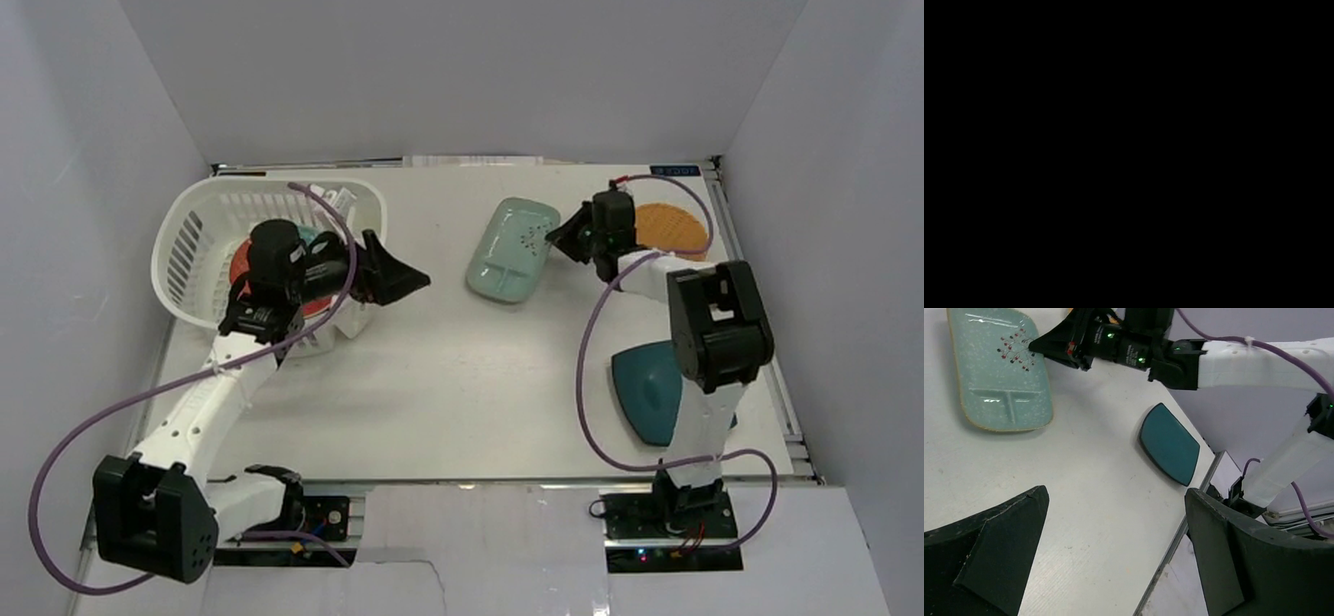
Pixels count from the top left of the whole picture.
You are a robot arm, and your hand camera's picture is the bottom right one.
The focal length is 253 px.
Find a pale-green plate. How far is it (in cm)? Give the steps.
Pixel: (1001, 372)
Edges: (957, 374), (1044, 360)
Size in pixels = sqrt((1044 - 957)^2 + (374 - 360)^2) = 88 px
Real size ≈ 14.1 cm
Distance from the camera = focal length * real size / size in pixels = 253 * 14.1 / 88 = 40.5 cm
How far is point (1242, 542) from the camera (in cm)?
7.7
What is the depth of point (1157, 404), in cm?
65.1
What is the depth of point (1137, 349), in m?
0.382
